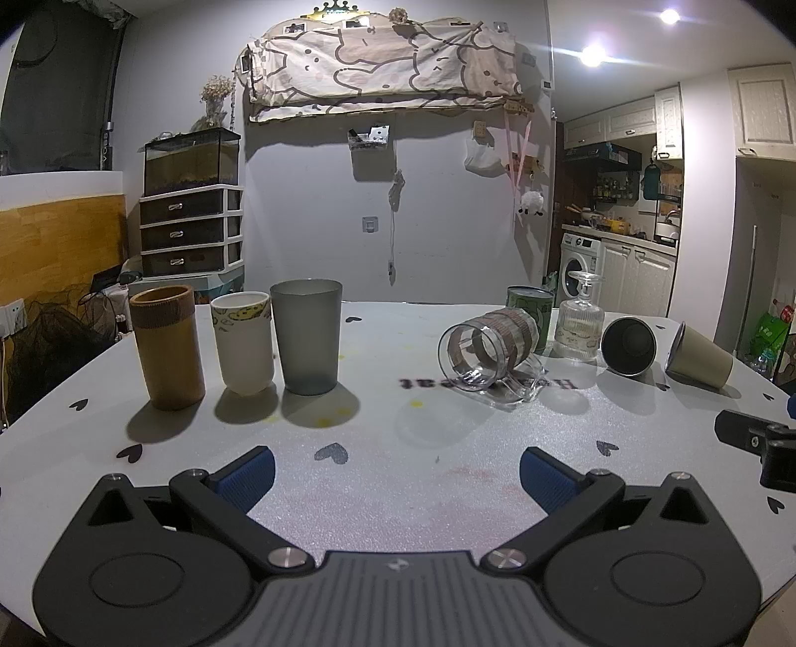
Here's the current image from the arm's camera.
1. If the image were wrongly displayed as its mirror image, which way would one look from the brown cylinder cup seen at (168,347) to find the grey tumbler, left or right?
Left
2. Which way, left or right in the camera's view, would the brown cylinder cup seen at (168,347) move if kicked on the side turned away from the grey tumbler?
Right
